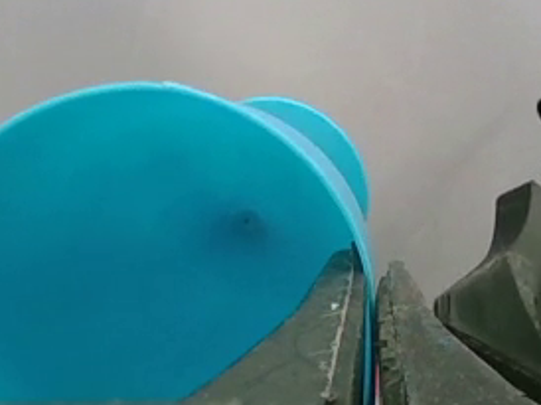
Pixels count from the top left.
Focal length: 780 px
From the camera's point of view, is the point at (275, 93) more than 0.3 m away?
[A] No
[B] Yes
B
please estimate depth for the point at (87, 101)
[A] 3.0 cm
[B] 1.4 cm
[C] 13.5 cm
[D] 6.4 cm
C
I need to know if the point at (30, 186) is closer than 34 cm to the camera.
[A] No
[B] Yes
B
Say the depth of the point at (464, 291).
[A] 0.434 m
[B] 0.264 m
B
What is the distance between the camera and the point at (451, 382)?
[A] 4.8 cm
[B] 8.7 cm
B
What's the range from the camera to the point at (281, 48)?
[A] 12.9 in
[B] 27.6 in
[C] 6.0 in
B
